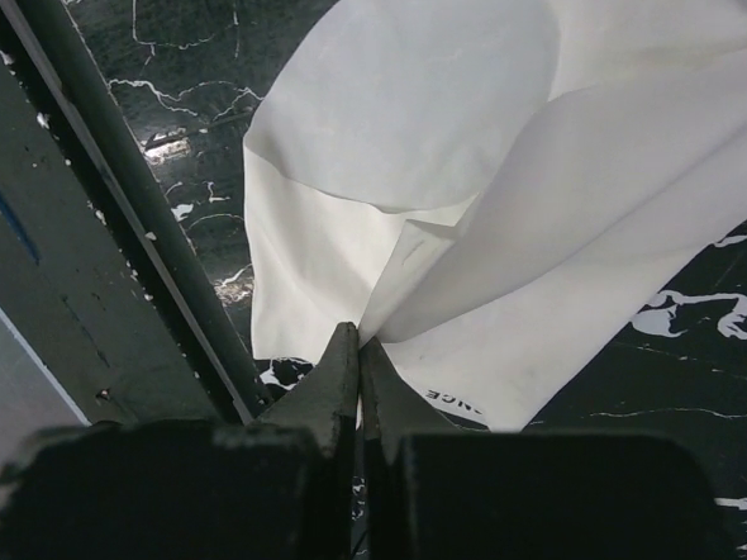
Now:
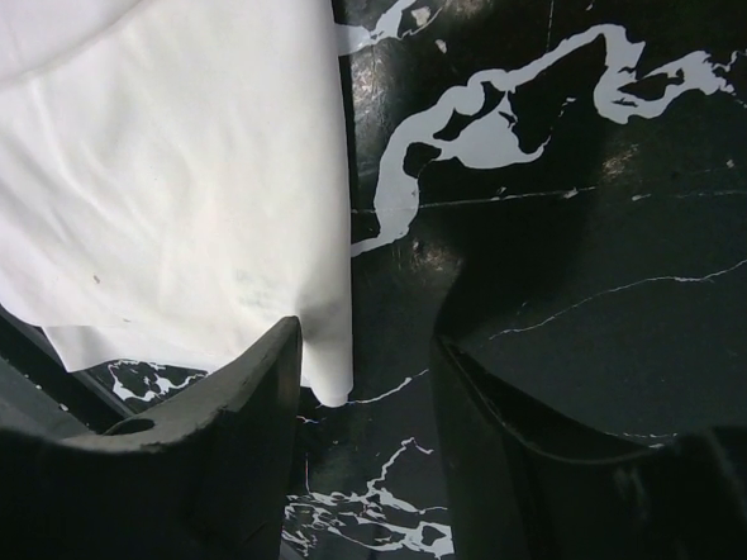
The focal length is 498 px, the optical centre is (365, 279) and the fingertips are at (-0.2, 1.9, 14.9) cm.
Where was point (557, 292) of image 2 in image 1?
[645, 401]
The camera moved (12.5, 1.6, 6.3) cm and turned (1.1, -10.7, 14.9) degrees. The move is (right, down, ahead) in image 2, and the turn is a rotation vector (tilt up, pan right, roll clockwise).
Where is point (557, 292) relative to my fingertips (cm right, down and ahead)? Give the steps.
Same point in image 1: (645, 401)
Lens distortion: small
With the camera's turn undone = (645, 401) rotated by (-1.1, 10.7, -14.9) degrees = (812, 329)
Shift in x = 812 − 557 = 255 px
Pixels from centre = 812 − 365 = 447 px
Depth = (focal length × move right − pixels from centre × move ahead) ÷ shift = (498 × 12.5 − 447 × 6.3) ÷ 255 = (6225 − 2816.1) ÷ 255 = 3408.9 ÷ 255 = 13.4 cm
Right of the camera = (x − centre x) × depth ÷ focal length = (557 − 365) × 13.4 ÷ 498 = 5.2 cm
Down from the camera = (y − centre y) × depth ÷ focal length = (292 − 279) × 13.4 ÷ 498 = 0.3 cm
From the fingertips = (right, down, depth) − fingertips = (5.2, 0.3, 13.4) − (-0.2, 1.9, 14.9) = (5.4, -1.6, -1.5) cm
Would the fingertips close on that exact spot? no
